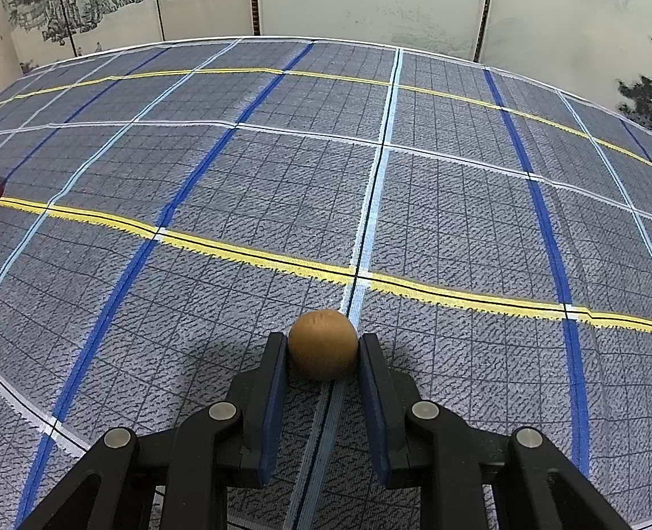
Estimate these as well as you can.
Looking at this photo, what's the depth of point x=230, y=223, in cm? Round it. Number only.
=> 17
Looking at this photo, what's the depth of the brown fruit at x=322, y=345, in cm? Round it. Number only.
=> 11
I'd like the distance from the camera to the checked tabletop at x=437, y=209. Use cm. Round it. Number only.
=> 18
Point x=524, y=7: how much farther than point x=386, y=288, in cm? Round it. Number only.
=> 31
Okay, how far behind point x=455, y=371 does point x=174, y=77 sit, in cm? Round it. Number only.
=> 18
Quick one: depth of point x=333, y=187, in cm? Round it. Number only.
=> 19
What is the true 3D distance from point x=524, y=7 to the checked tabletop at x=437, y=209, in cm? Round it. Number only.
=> 64
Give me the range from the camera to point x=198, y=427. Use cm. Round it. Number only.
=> 7
